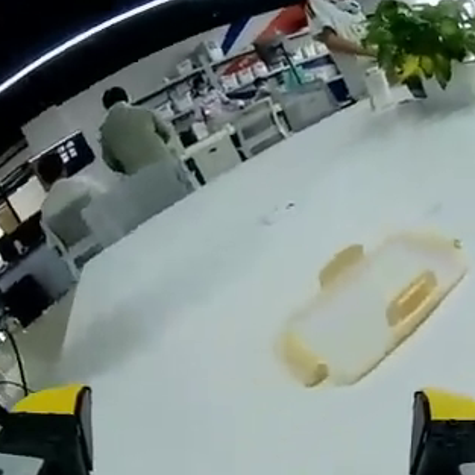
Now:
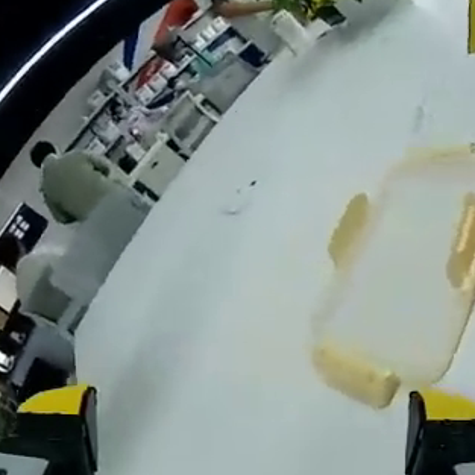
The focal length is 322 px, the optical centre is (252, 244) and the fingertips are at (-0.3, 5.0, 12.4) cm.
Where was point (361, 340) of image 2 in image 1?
[315, 340]
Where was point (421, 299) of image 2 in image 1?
[366, 327]
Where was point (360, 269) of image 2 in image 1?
[341, 295]
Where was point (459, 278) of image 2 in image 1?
[394, 321]
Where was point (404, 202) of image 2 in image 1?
[389, 261]
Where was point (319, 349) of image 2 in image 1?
[284, 337]
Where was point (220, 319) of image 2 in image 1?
[220, 296]
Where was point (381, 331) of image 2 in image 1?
[330, 339]
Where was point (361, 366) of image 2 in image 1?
[307, 356]
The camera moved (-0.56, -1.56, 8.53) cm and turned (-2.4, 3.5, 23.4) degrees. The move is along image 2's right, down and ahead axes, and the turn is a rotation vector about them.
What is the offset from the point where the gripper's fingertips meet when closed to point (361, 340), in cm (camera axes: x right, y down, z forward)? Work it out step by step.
Match in image 1: (315, 340)
Lens distortion: too large to triangulate
Estimated depth ≈ 20.2 cm
Right of the camera ≈ 7.3 cm
Down from the camera ≈ 6.4 cm
From the fingertips = (right, down, depth) - fingertips = (7.3, 6.4, 20.2) - (-0.3, 5.0, 12.4) = (7.6, 1.4, 7.8) cm
If I closed now, would that point be between the fingertips? no
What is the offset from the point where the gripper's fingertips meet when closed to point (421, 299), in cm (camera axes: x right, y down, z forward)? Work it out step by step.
Match in image 1: (366, 327)
Lens distortion: too large to triangulate
Estimated depth ≈ 18.5 cm
Right of the camera ≈ 10.9 cm
Down from the camera ≈ 3.5 cm
From the fingertips = (right, down, depth) - fingertips = (10.9, 3.5, 18.5) - (-0.3, 5.0, 12.4) = (11.2, -1.5, 6.1) cm
If I closed now, would that point be between the fingertips? no
